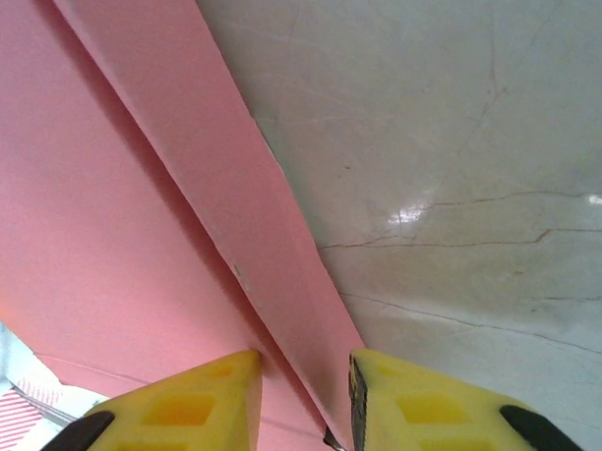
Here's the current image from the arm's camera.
(1) Find the depth of the point at (407, 28). Measure in centimeters. Answer in JSON.
Solution: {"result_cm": 6.1}
(2) Find the depth of the point at (551, 254). Measure in centimeters. Answer in JSON.
Solution: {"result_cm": 7.3}
(3) Find the depth of the point at (109, 243). Measure in centimeters. Answer in JSON.
Solution: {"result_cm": 9.4}
(4) Find the depth of the point at (289, 280). Measure in centimeters. Answer in JSON.
Solution: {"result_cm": 8.8}
(5) Find the depth of the point at (6, 405). Measure in centimeters. Answer in JSON.
Solution: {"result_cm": 66.8}
(6) Find the depth of the point at (511, 253). Measure in centimeters. Answer in JSON.
Solution: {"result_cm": 7.7}
(7) depth from camera for the point at (131, 145)
Measure in centimeters. Answer in JSON.
Solution: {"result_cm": 6.7}
(8) Estimate how far the point at (6, 405) lies from the point at (551, 254) in the physical scene. Measure in centimeters. Answer in JSON.
Solution: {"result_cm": 87.4}
